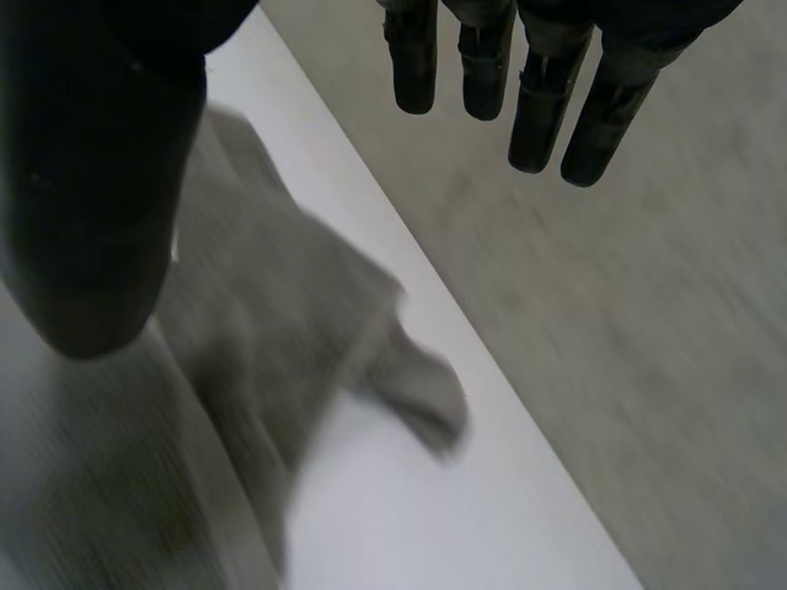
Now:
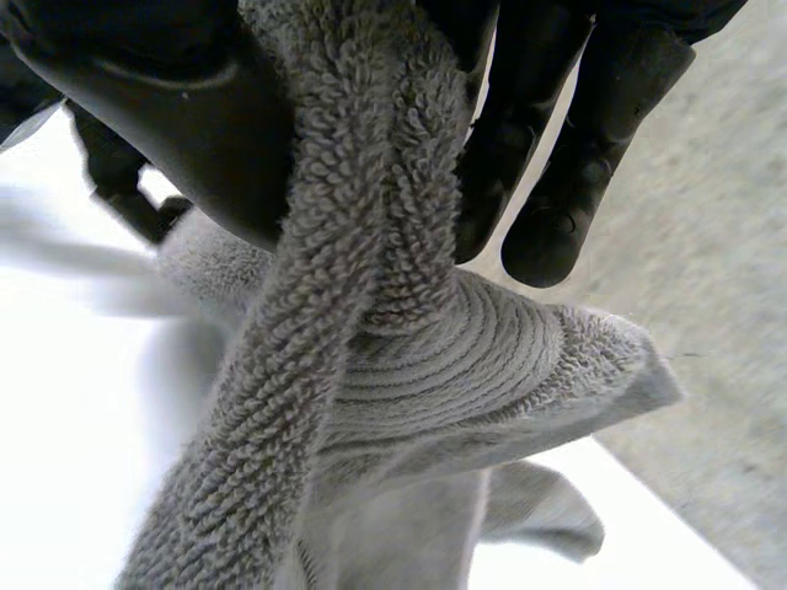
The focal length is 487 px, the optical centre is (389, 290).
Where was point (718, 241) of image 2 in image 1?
[666, 202]
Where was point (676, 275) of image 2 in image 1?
[618, 227]
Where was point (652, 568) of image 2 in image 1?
[509, 476]
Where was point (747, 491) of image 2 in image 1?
[615, 435]
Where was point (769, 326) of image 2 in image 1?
[683, 293]
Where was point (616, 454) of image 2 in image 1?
[513, 381]
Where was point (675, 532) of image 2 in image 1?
[542, 457]
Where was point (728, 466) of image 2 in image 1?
[607, 411]
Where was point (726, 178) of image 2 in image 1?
[693, 141]
